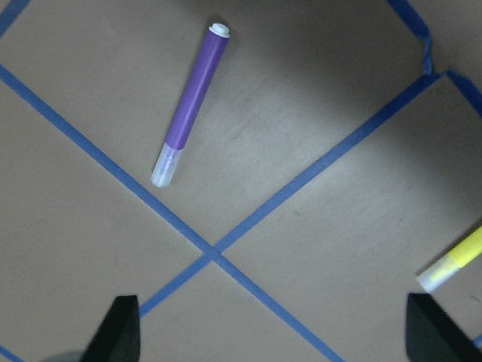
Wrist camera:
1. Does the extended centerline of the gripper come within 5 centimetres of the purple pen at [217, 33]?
Nope.
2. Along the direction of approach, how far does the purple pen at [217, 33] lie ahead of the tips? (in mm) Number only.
149
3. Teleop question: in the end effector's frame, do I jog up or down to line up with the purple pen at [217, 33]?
up
